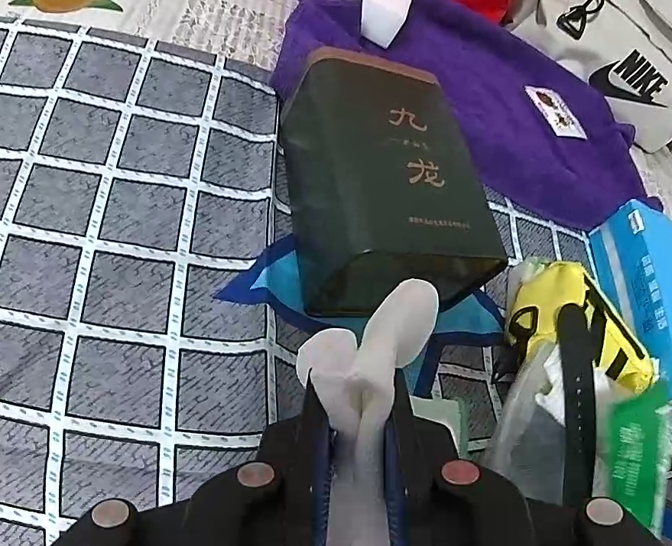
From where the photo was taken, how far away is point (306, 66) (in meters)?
0.220

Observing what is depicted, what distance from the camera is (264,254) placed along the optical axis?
21.2cm

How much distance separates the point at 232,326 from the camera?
194 mm

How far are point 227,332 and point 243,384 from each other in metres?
0.024

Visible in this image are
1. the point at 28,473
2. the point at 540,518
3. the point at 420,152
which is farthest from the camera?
the point at 420,152

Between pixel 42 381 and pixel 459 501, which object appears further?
pixel 42 381

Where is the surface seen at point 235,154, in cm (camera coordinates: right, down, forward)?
(-5.3, -6.1, 23.5)

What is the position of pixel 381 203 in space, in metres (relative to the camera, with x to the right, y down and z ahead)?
(0.018, -0.027, 0.181)

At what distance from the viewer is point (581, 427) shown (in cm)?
18.5

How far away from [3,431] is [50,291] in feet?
0.202

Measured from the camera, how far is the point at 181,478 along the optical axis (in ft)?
0.510

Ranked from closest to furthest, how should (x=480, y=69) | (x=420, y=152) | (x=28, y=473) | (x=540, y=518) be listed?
1. (x=540, y=518)
2. (x=28, y=473)
3. (x=420, y=152)
4. (x=480, y=69)

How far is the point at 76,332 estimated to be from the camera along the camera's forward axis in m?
0.167

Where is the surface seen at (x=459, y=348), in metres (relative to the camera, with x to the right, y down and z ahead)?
(0.064, 0.040, 0.238)

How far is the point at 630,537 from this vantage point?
0.054 metres

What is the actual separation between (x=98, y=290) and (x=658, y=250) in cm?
34.4

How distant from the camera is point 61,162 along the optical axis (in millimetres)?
194

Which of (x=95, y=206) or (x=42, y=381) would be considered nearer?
(x=42, y=381)

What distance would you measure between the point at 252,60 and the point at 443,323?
0.679 ft

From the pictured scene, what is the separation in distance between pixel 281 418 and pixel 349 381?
0.300ft

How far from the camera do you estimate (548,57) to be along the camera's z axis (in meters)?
0.432

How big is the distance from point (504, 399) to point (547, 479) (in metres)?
0.053
